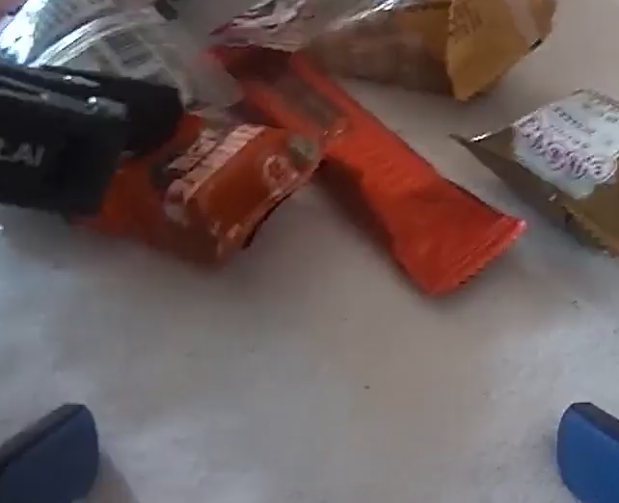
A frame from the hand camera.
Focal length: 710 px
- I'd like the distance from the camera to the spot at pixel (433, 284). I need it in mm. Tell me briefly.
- Depth: 185 millimetres.
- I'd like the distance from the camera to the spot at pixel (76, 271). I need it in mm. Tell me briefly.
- Depth: 201 millimetres.
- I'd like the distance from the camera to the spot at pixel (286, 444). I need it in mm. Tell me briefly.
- Depth: 164 millimetres.
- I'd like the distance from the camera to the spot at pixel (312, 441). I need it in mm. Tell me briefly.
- Depth: 164 millimetres.
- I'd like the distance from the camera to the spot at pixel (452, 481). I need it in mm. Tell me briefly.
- Depth: 156 millimetres.
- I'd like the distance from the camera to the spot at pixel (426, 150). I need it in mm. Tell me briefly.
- Depth: 231 millimetres.
